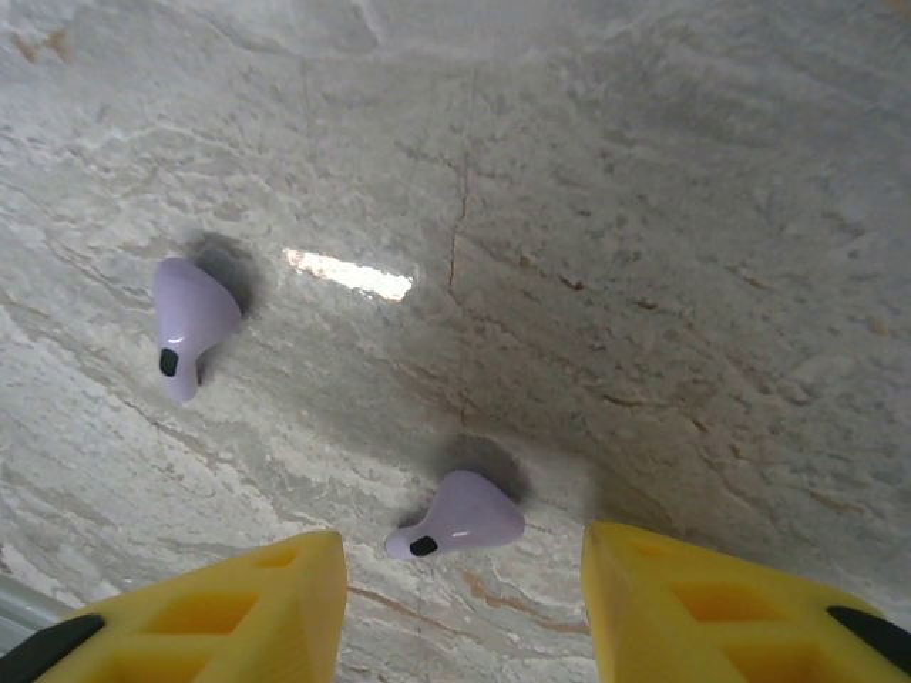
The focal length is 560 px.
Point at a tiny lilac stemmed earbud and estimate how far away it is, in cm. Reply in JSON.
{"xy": [197, 312], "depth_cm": 9.3}
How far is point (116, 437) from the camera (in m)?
0.132
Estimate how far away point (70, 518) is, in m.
0.155
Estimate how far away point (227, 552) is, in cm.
13.9
